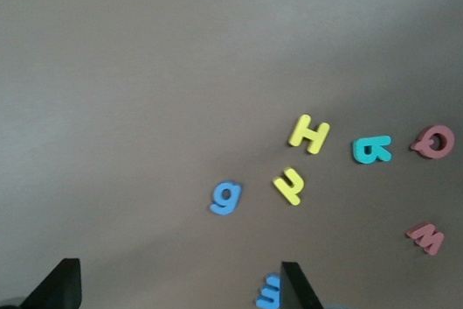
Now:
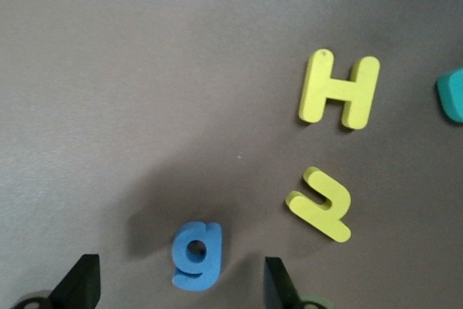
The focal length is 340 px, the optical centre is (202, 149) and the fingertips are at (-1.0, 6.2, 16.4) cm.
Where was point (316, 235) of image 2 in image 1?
[284, 199]
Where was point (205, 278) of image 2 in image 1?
[227, 209]
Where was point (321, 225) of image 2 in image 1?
[287, 195]
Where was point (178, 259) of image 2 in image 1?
[216, 196]
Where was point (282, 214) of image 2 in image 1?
[270, 185]
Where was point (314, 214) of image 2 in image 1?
[284, 188]
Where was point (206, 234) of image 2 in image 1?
[232, 187]
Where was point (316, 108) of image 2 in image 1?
[297, 140]
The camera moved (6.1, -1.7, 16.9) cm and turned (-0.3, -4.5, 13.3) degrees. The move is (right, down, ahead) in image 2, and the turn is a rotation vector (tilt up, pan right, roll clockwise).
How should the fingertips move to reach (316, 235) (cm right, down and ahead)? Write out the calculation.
Match in image 1: (284, 199)
Lens distortion: small
Without the rotation = (284, 199) rotated by (0.3, 4.5, -13.3) degrees = (322, 175)
Parallax in y = 175 − 235 = -60 px
Pixels from centre = 175 − 149 = 26 px
Depth = (focal length × move down − pixels from centre × move ahead) ÷ parallax = (340 × (-1.7) − 26 × 16.9) ÷ (-60) = (-578 − 439.4) ÷ (-60) = -1017.4 ÷ (-60) = 17.0 cm
Right of the camera = (x − centre x) × depth ÷ focal length = (316 − 202) × 17.0 ÷ 340 = 5.7 cm
Down from the camera = (y − centre y) × depth ÷ focal length = (235 − 149) × 17.0 ÷ 340 = 4.3 cm
Offset = (right, down, depth) − fingertips = (5.7, 4.3, 17.0) − (-1.0, 6.2, 16.4) = (6.7, -1.9, 0.6) cm
Between the fingers? no
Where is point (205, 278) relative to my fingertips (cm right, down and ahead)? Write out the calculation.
Match in image 1: (227, 209)
Lens distortion: small
Without the rotation = (227, 209) rotated by (0.3, 4.5, -13.3) degrees = (267, 197)
Parallax in y = 197 − 278 = -81 px
Pixels from centre = 197 − 149 = 48 px
Depth = (focal length × move down − pixels from centre × move ahead) ÷ parallax = (340 × (-1.7) − 48 × 16.9) ÷ (-81) = (-578 − 811.2) ÷ (-81) = -1389.2 ÷ (-81) = 17.2 cm
Right of the camera = (x − centre x) × depth ÷ focal length = (205 − 202) × 17.2 ÷ 340 = 0.2 cm
Down from the camera = (y − centre y) × depth ÷ focal length = (278 − 149) × 17.2 ÷ 340 = 6.5 cm
Offset = (right, down, depth) − fingertips = (0.2, 6.5, 17.2) − (-1.0, 6.2, 16.4) = (1.2, 0.3, 0.8) cm
Between the fingers? maybe
